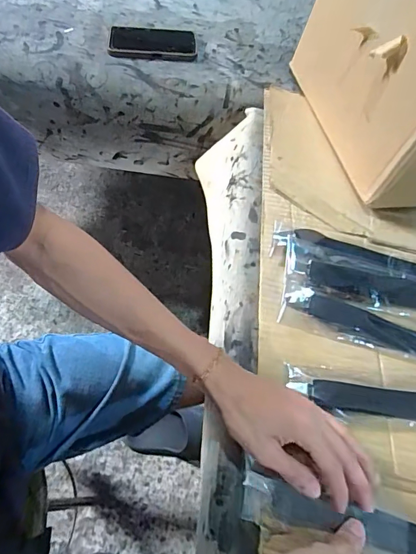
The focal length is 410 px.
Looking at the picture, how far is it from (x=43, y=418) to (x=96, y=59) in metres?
0.575

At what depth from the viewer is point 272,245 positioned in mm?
542

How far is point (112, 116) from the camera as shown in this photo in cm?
67.9

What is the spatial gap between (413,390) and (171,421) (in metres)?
0.782

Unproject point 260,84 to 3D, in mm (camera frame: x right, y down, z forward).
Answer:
(89, -343, 687)

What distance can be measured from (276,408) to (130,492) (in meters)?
0.849

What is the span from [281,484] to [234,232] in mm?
282

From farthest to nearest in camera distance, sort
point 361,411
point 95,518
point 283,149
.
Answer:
point 95,518, point 283,149, point 361,411

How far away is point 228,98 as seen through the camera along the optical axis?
2.193ft

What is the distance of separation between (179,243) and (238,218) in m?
0.875

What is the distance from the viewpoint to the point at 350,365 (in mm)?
512

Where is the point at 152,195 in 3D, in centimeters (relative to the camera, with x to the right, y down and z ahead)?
(-21.6, -31.5, 147.0)

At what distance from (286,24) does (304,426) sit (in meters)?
0.762

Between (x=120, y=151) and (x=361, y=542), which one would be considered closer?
(x=361, y=542)

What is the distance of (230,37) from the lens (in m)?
0.749

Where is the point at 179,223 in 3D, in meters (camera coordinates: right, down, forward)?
(-0.113, -0.207, 1.453)

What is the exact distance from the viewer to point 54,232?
37.5cm

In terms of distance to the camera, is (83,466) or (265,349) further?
(83,466)

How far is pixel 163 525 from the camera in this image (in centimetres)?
112.1

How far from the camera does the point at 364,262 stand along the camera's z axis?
55.7cm

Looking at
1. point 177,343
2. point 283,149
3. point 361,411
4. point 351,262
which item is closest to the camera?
point 177,343

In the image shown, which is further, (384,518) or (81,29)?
(81,29)

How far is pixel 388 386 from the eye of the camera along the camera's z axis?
509 mm
